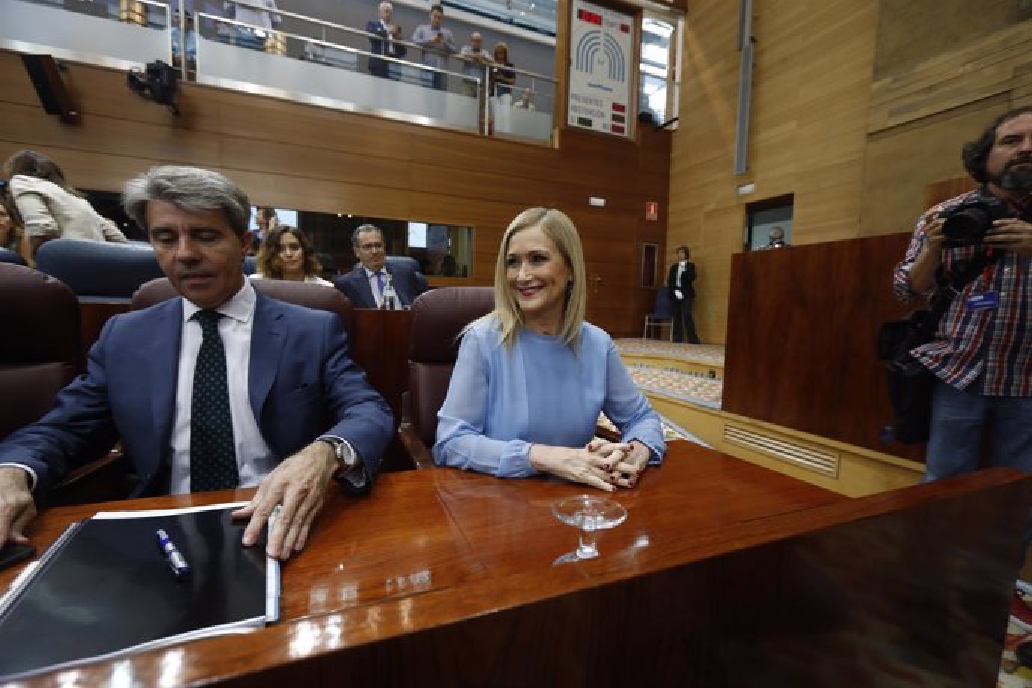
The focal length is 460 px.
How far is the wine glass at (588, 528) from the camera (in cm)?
75.2
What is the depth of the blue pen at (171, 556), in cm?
61.1
